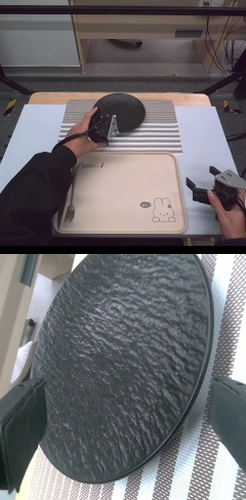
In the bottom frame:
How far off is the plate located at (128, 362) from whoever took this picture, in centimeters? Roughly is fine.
17 centimeters
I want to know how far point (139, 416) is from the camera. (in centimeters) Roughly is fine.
15 centimeters
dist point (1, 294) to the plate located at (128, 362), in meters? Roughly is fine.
1.19 meters
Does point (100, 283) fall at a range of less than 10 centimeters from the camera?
No
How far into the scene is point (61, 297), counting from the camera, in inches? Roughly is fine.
10 inches
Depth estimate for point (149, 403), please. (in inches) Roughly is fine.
6 inches
